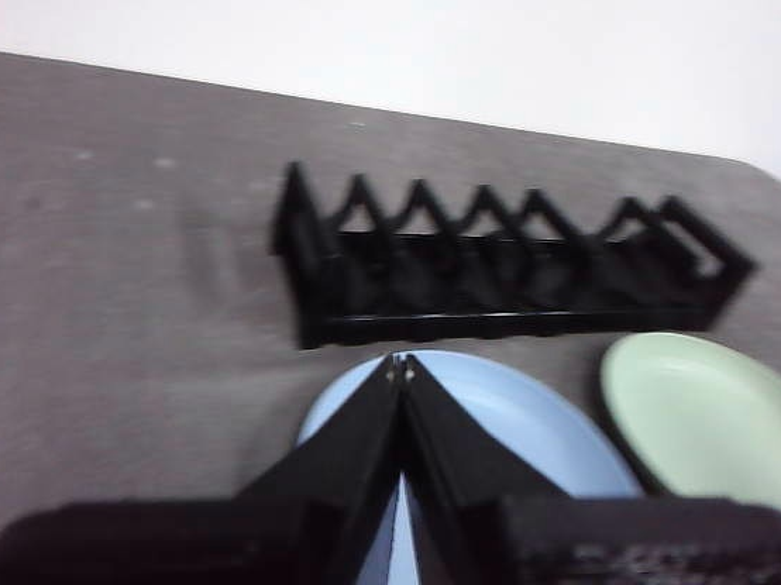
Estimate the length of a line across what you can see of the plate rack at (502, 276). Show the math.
Real span ≈ 40.6 cm
Opposite edges: (274, 253), (735, 294)
Apparent span = √((735 − 274)² + (294 − 253)²) = 463 px
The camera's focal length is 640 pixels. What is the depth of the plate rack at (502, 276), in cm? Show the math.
Depth = focal length × real span / apparent span = 640 × 40.6 / 463 = 56.1 cm
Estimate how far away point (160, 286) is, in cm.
43.7
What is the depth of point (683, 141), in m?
1.032
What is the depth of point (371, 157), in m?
0.700
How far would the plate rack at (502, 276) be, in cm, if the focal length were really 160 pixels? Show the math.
Depth = focal length × real span / apparent span = 160 × 40.6 / 463 = 14.0 cm
